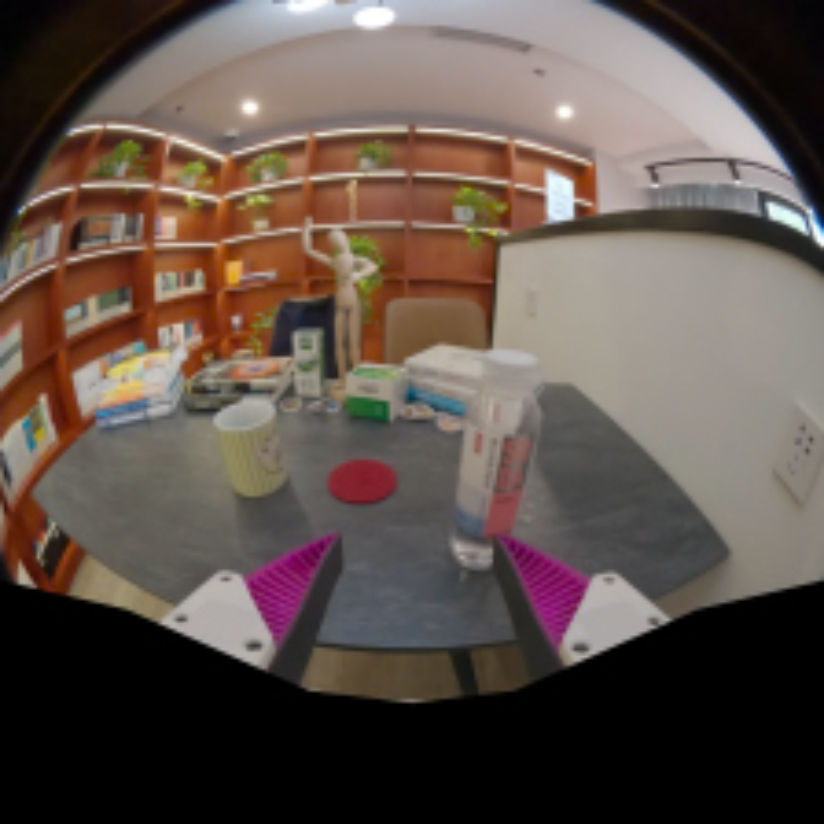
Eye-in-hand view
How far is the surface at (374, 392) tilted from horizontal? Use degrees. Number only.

88

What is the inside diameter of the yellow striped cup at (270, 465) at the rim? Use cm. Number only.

7

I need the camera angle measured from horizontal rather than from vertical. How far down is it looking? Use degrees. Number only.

26

